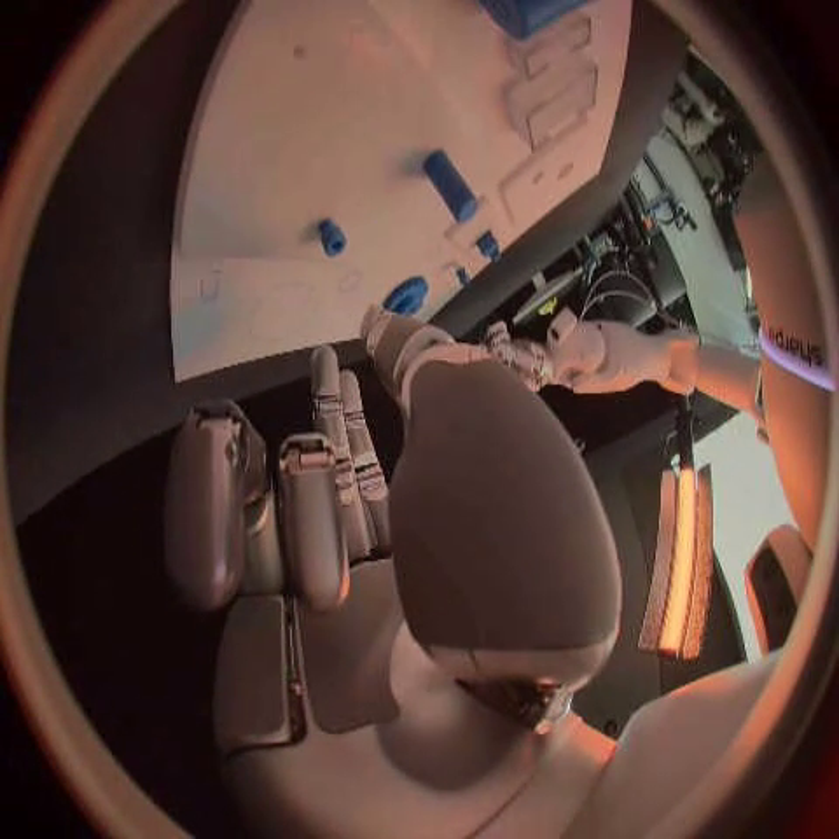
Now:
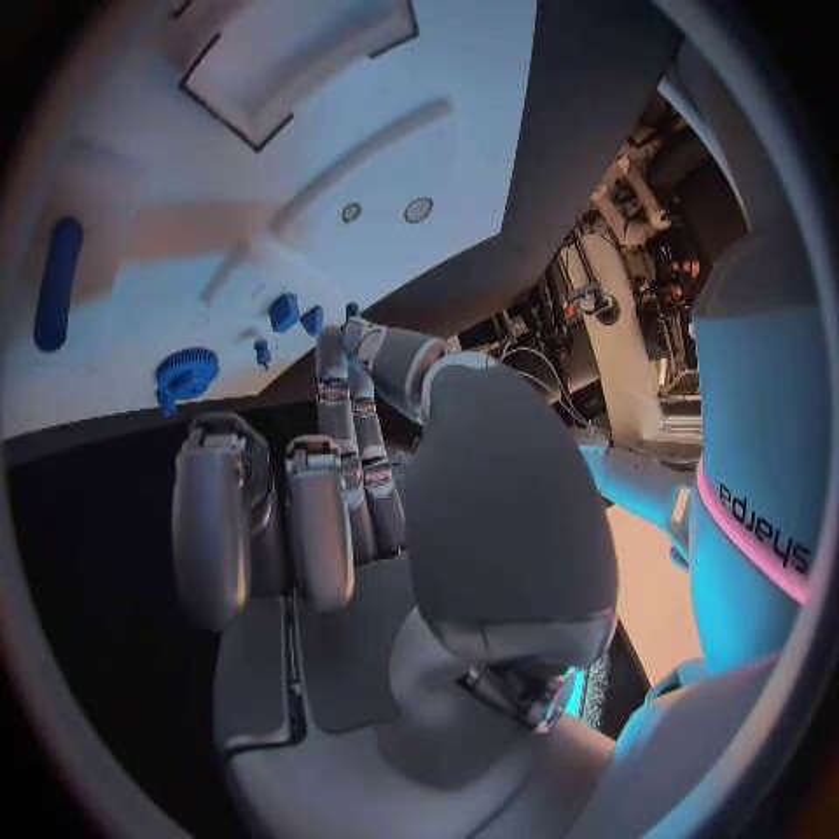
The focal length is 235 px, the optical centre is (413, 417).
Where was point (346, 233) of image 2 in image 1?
[531, 189]
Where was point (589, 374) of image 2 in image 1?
[677, 286]
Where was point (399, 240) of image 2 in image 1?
[550, 190]
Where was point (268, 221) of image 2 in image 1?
[503, 182]
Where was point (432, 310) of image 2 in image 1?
[548, 239]
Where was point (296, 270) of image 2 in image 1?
[500, 213]
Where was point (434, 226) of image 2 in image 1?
[568, 178]
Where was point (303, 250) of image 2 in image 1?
[509, 200]
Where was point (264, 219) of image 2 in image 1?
[502, 181]
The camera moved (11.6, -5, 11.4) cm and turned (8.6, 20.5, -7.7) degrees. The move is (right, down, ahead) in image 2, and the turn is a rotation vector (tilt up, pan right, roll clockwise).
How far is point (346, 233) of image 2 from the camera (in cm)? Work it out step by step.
Match in image 1: (531, 189)
Lens distortion: too large to triangulate
Depth ≈ 13.7 cm
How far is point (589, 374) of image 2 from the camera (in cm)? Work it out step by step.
Match in image 1: (677, 286)
Lens distortion: too large to triangulate
Depth ≈ 132.6 cm
